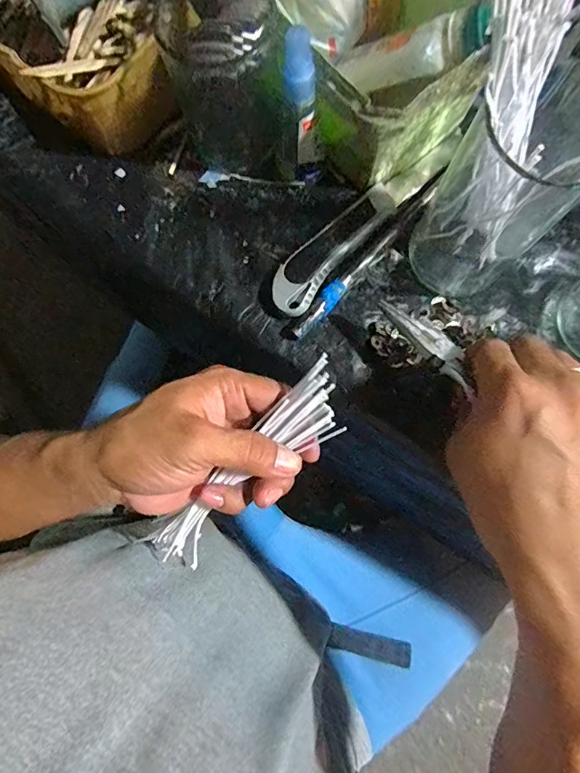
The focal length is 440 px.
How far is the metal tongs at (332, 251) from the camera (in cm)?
32.0
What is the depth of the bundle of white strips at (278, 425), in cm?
28.4
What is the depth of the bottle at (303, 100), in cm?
29.2
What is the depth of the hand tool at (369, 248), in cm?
32.5
